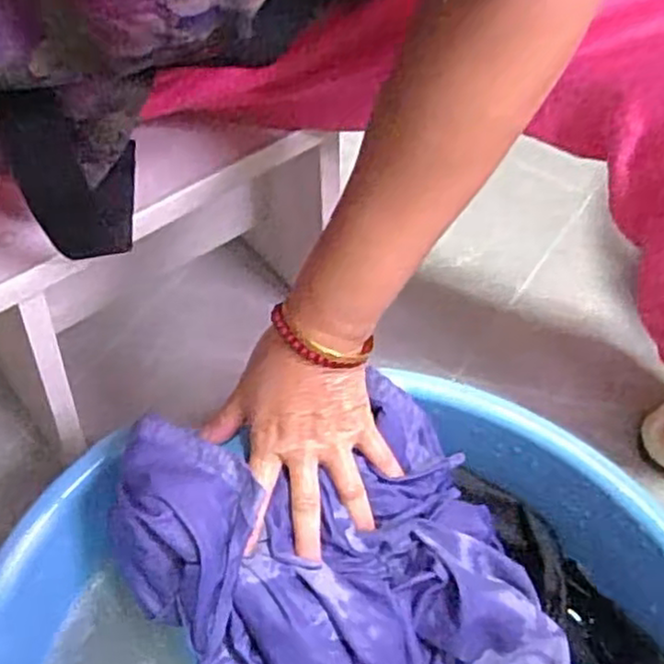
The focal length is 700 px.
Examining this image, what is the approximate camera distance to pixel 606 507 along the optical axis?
0.498m

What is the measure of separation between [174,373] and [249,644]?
0.365 metres

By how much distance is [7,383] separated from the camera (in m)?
0.661

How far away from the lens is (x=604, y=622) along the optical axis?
1.611 feet

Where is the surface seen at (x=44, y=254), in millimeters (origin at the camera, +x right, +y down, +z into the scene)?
(-184, -47, 431)

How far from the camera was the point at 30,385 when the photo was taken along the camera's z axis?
2.207 feet

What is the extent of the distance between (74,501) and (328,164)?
333 millimetres

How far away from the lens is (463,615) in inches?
16.12

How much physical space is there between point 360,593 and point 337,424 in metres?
0.104

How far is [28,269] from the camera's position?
0.422m

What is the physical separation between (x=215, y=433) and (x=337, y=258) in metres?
0.146

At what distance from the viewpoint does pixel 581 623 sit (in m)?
0.498

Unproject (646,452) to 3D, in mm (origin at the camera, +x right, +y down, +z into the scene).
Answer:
(277, 120, 691)

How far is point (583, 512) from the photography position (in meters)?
0.508

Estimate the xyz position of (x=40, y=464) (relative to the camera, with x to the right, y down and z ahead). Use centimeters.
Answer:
(-28.9, 13.1, 63.6)

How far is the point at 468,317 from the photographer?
79.7 cm
